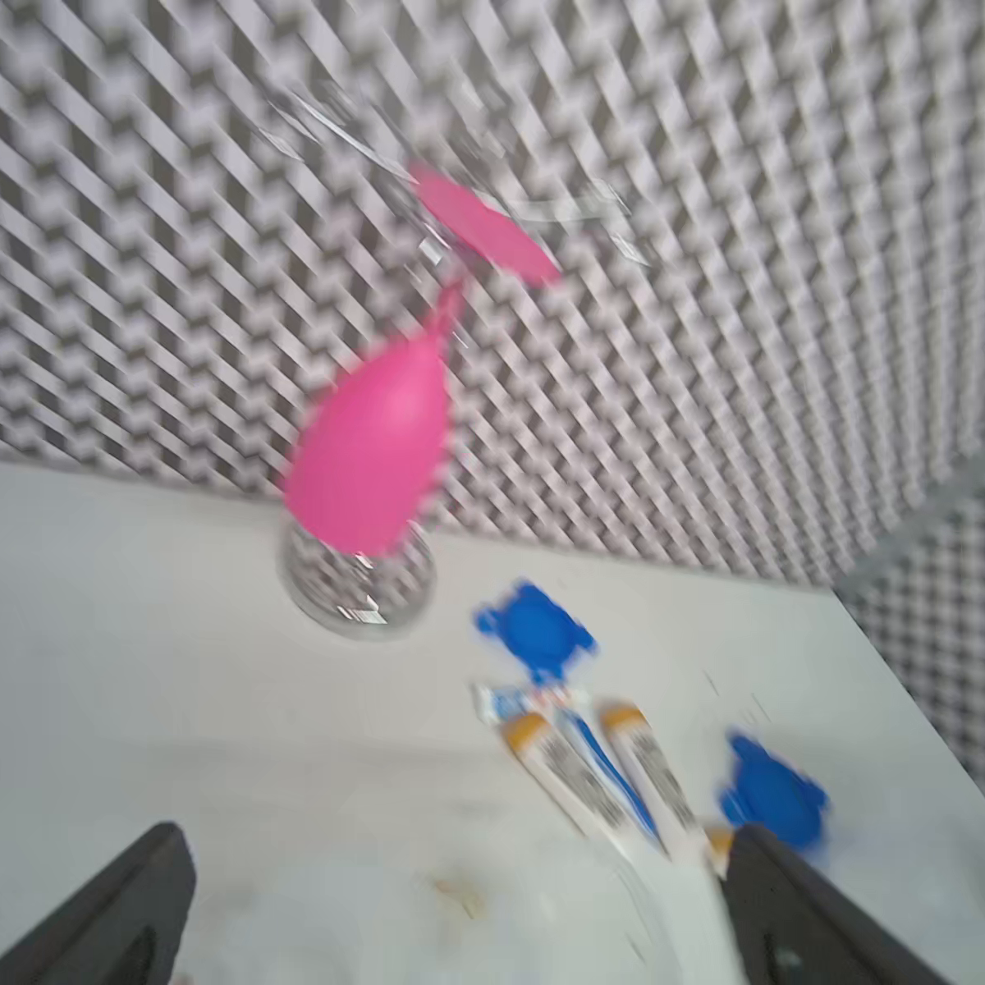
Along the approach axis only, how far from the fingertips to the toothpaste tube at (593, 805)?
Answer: Approximately 231 mm.
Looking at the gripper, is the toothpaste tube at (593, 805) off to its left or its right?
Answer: Right.
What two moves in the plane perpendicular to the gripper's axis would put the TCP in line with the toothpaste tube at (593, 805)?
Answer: Right: 124 mm and down: 286 mm.
